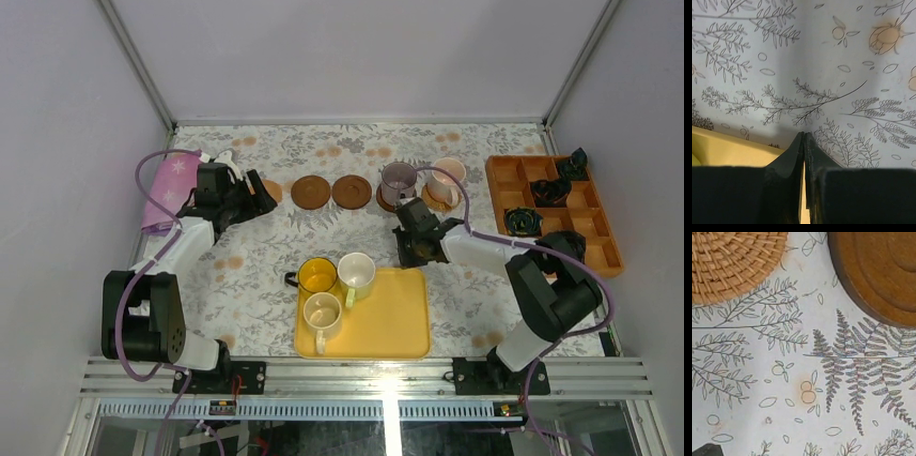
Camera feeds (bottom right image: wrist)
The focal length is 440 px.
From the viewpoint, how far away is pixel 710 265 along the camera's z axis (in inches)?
9.07

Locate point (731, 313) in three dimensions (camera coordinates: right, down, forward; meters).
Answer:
(-0.038, -0.016, 0.239)

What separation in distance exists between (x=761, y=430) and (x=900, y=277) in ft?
0.410

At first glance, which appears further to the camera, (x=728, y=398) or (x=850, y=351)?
(x=850, y=351)

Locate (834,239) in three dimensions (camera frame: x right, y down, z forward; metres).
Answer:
(0.018, -0.058, 0.255)

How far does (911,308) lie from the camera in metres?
0.272

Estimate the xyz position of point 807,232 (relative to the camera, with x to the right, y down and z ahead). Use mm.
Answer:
(3, -62, 257)

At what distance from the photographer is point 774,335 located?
0.811 ft

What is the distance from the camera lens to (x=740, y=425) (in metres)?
0.238

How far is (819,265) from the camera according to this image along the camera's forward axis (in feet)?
0.850

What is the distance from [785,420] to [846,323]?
69mm

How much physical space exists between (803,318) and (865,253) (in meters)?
0.053

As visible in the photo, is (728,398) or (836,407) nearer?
(728,398)

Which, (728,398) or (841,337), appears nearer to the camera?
(728,398)

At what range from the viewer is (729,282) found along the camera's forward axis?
9.17 inches

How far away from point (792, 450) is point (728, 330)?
0.253ft

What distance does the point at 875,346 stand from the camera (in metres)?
0.271

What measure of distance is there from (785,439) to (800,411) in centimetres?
1.8

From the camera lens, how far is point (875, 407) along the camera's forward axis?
270 millimetres

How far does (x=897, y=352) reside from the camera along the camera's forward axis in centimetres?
27.7

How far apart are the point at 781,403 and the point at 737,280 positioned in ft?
0.233
